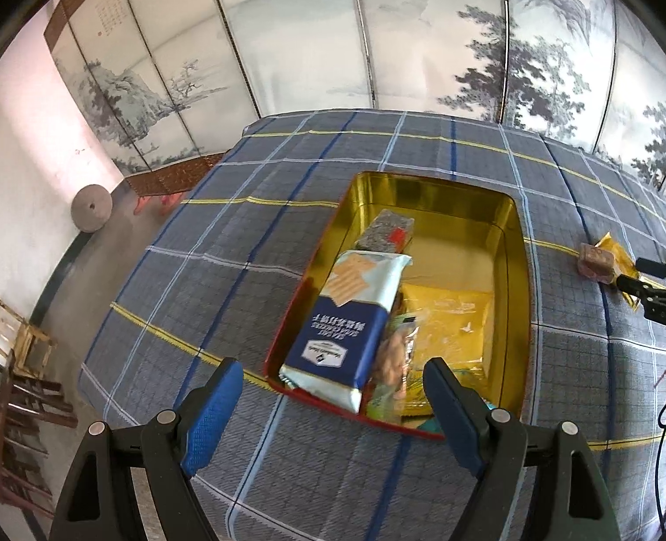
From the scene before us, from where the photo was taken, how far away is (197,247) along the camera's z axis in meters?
0.33

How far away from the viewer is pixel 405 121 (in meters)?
0.46

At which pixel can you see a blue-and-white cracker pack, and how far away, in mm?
(348, 324), 175 mm

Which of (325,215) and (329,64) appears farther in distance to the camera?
(329,64)

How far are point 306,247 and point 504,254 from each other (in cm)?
21.4

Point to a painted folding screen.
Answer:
(378, 47)

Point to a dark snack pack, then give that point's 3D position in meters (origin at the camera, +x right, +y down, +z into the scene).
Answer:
(385, 229), at (0.049, -0.039, 0.250)

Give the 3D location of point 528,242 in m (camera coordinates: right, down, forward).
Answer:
(0.222, -0.036, 0.248)

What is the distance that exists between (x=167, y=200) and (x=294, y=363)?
2000 millimetres

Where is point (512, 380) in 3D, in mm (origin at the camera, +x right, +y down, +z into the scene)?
(129, 77, 151)

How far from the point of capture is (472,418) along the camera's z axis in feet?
0.21

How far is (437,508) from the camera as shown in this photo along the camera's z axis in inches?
4.93

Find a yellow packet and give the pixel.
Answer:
(453, 324)

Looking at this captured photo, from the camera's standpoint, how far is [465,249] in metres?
0.26

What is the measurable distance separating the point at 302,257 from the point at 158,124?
1.51m

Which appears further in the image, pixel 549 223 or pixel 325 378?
pixel 549 223

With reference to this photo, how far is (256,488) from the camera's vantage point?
5.96 inches

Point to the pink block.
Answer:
(596, 262)

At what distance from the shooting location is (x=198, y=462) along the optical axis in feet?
0.19

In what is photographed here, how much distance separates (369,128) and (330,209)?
0.24 metres

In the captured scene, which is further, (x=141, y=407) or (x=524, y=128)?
(x=524, y=128)

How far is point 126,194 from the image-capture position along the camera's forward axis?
2111 millimetres
